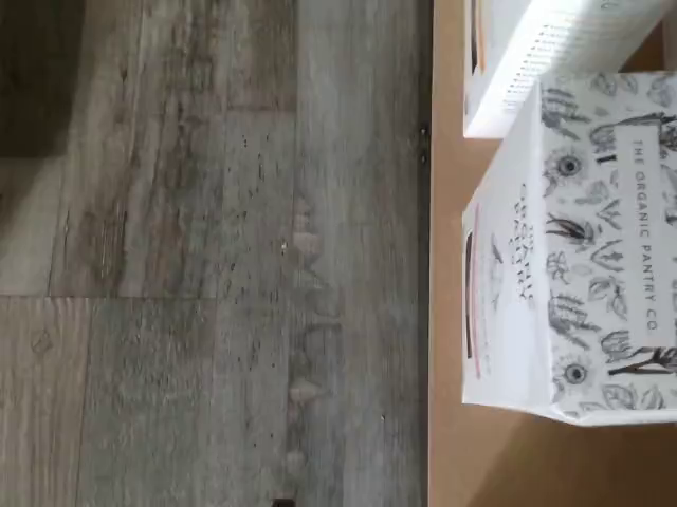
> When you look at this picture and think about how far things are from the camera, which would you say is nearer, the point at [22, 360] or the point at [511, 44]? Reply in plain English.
The point at [511, 44] is closer to the camera.
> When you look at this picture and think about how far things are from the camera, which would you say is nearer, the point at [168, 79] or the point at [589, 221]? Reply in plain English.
The point at [589, 221] is closer to the camera.
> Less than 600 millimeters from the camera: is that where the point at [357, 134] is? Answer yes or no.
Yes
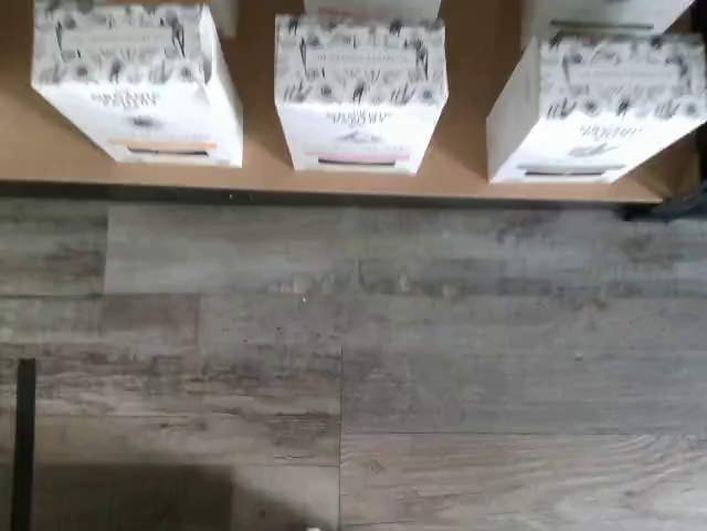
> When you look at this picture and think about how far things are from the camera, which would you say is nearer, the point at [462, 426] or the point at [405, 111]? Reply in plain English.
The point at [405, 111] is closer to the camera.
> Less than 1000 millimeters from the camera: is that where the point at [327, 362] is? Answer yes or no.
Yes
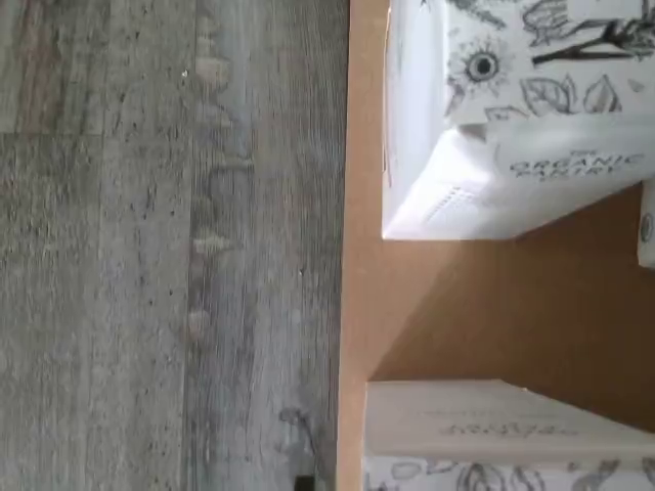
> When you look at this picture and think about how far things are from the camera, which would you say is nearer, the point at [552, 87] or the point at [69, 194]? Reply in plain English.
The point at [552, 87] is closer to the camera.
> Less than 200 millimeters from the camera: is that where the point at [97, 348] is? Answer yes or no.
No
